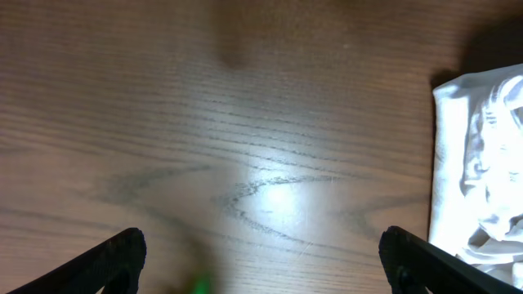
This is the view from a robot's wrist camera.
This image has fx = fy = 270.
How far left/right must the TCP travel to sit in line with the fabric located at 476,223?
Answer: Right by 18.2 cm.
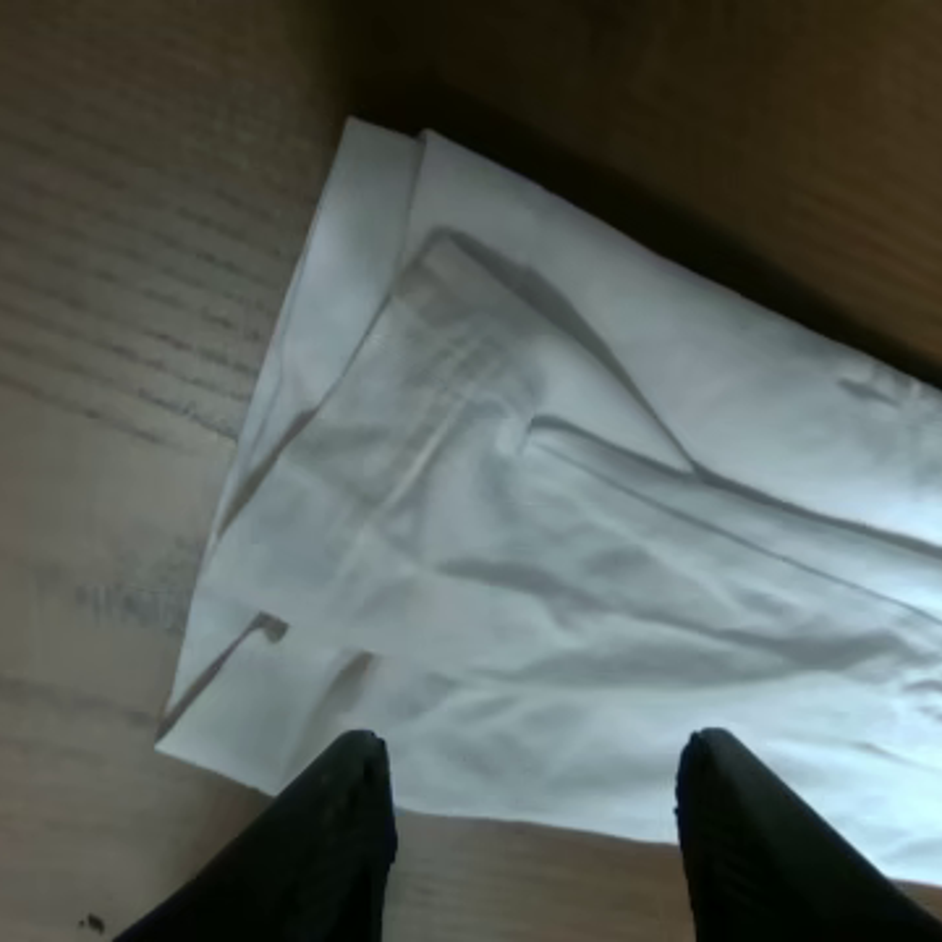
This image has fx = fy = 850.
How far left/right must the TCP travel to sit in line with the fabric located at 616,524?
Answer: Right by 1.7 cm.
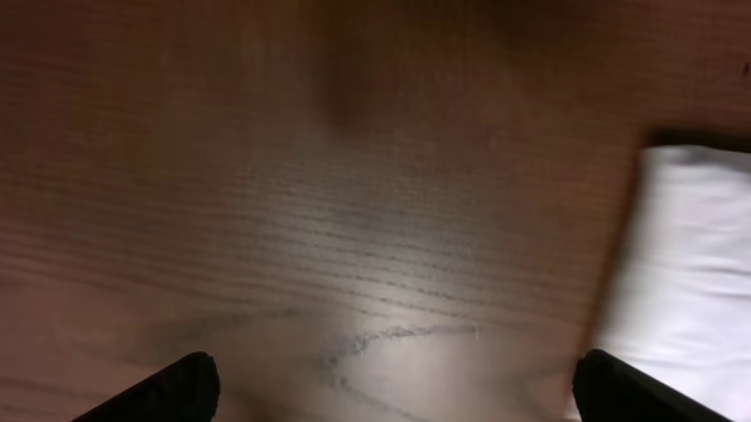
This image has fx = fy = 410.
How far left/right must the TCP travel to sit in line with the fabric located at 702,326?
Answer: Right by 16.7 cm.
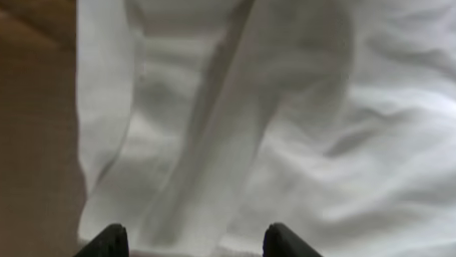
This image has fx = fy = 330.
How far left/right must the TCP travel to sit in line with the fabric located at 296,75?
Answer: Right by 4.1 cm.
